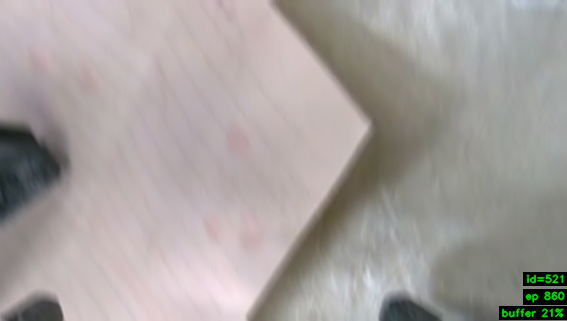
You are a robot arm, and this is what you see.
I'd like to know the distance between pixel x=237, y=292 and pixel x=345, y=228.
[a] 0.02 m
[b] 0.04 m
b
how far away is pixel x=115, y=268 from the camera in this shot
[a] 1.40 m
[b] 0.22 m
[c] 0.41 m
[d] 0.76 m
b
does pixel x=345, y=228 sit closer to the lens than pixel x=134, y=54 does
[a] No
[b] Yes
b
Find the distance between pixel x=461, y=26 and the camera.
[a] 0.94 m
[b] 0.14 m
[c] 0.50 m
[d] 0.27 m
b
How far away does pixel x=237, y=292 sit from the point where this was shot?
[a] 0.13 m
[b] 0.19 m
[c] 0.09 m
b
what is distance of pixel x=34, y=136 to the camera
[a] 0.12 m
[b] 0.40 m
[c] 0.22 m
c
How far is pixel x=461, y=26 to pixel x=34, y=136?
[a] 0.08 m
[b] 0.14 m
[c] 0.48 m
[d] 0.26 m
b
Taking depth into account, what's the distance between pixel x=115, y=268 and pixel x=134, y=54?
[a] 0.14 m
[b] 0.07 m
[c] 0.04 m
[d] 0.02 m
b
